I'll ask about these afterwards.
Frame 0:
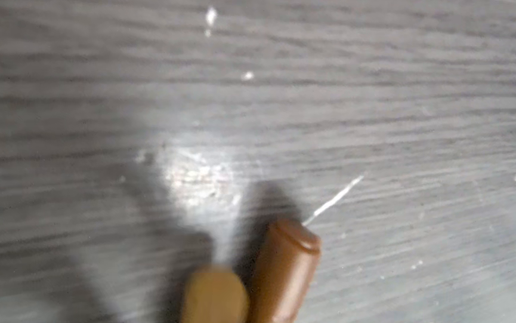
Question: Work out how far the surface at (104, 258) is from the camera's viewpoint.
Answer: About 7 centimeters.

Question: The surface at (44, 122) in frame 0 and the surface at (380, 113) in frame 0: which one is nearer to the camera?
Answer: The surface at (44, 122) in frame 0.

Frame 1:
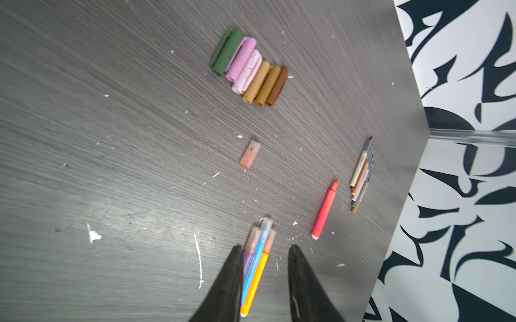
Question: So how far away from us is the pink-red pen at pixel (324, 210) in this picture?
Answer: About 36 centimeters.

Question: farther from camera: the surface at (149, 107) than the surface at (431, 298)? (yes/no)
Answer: No.

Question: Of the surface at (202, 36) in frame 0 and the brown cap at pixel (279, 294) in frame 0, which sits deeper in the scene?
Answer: The brown cap at pixel (279, 294) in frame 0.

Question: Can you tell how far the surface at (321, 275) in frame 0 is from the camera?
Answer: About 12 centimeters.

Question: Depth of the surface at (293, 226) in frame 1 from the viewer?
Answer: About 33 centimeters.

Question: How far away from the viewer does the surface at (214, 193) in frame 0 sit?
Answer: About 8 centimeters.

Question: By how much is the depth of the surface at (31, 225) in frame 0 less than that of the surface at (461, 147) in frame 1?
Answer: 61 centimeters.

